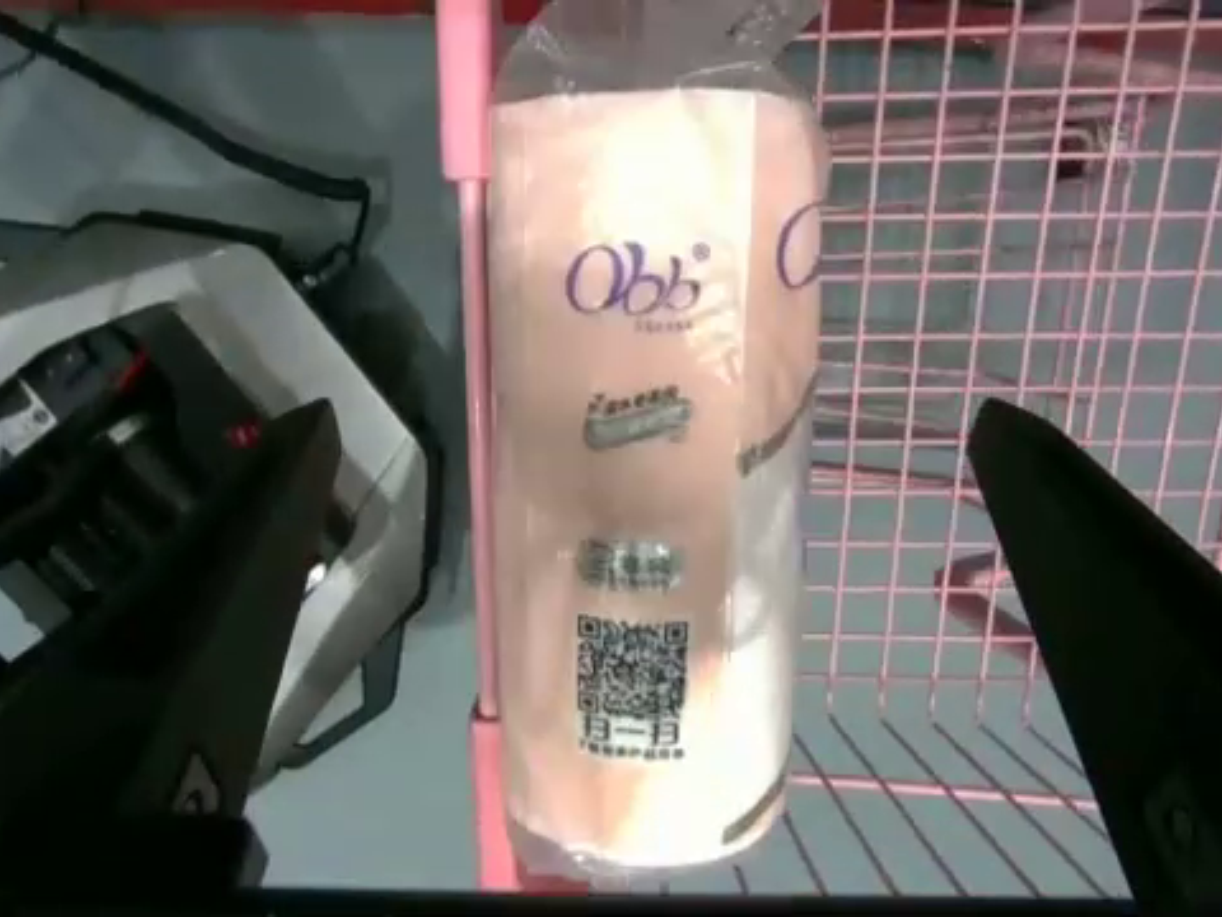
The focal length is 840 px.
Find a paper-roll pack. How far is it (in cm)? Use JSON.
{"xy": [658, 182], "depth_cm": 17.9}
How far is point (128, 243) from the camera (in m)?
0.70
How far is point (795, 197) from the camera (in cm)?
18.9
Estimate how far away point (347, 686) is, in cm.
87.8
